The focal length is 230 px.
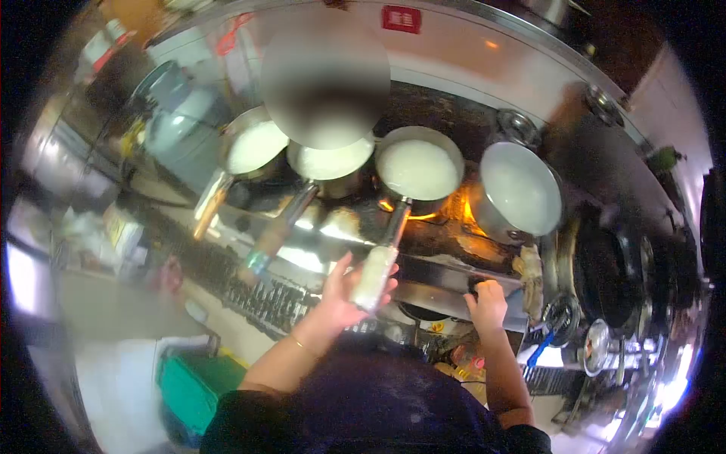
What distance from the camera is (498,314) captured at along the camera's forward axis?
421 millimetres

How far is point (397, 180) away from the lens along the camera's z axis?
501mm

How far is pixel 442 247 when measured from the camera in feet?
1.695

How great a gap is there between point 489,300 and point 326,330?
34.3cm

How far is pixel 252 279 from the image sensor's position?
359mm

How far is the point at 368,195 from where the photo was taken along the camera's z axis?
1.785ft

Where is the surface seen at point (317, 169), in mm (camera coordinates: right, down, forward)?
(-97, -123, 477)

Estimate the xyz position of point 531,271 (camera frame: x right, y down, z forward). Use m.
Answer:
(0.274, 0.071, 0.306)

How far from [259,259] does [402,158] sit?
358 millimetres

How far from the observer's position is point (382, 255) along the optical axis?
38.7 cm

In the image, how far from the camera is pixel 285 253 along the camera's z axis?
731 mm

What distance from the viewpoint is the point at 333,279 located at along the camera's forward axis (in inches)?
14.90

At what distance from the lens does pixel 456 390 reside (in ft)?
0.884

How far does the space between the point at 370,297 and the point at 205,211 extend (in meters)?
0.399

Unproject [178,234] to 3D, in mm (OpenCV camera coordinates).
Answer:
(-1508, 50, 1464)
